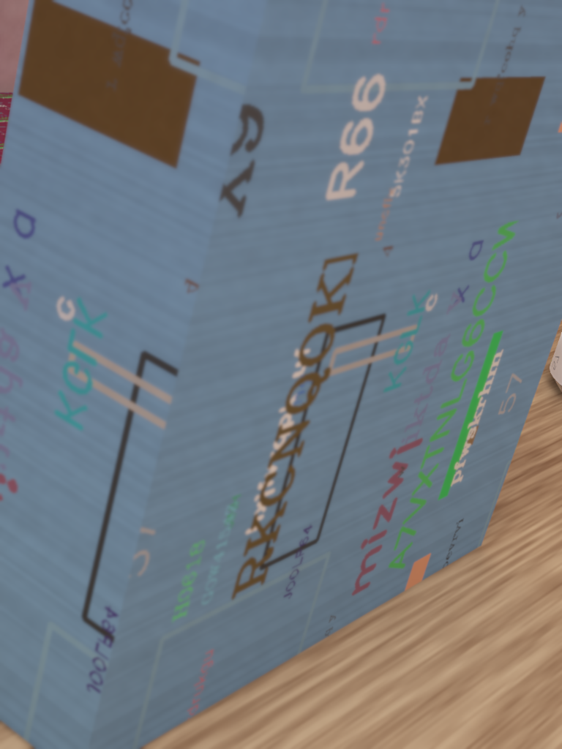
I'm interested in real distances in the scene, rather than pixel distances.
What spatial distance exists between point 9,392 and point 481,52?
0.423 ft

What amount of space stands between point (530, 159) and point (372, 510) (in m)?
0.102

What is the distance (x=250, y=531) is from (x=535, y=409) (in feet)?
0.940

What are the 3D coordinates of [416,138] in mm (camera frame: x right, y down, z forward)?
(30, -52, 296)

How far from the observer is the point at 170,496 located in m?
0.279

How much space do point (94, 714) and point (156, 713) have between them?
2.5 centimetres

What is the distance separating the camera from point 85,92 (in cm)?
26.2

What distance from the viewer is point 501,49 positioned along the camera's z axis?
31.0 centimetres

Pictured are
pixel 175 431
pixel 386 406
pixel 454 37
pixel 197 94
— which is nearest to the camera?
pixel 197 94

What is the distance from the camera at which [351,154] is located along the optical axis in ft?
0.911

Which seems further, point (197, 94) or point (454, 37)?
point (454, 37)

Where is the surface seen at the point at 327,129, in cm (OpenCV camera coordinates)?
(0.9, -4.8, 26.6)

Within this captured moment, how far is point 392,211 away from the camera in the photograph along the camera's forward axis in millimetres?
302

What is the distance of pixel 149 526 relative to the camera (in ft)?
0.910

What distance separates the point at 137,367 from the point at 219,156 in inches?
1.86

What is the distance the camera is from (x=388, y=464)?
36.1 cm

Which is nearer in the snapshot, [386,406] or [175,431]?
[175,431]

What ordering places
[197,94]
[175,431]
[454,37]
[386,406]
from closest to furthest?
[197,94], [175,431], [454,37], [386,406]

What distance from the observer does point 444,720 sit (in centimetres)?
35.8

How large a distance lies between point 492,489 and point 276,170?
20.4cm

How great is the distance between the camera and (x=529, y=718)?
1.207 feet

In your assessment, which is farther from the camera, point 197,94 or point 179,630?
point 179,630

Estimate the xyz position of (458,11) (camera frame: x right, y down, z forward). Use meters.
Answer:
(0.038, -0.077, 0.287)
